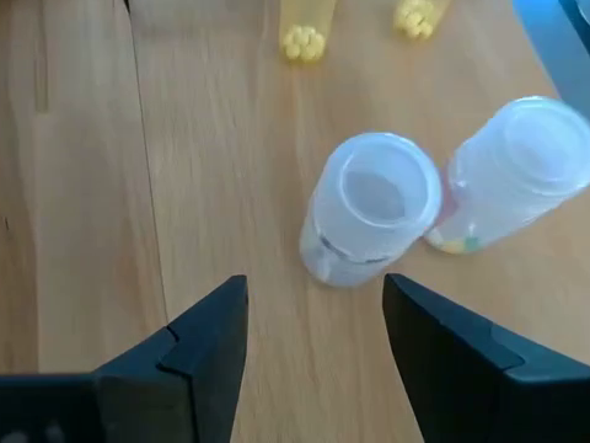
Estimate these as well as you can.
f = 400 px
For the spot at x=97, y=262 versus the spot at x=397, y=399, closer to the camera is the spot at x=397, y=399.
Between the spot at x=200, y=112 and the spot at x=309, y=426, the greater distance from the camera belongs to the spot at x=200, y=112.
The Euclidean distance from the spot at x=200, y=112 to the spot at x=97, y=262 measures 175 millimeters.
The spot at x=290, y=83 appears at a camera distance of 181 millimeters.
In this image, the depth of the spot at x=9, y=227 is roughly 293 millimeters.
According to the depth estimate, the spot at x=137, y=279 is 289 millimeters from the camera.
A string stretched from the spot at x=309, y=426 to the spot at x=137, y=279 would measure 196 millimeters.
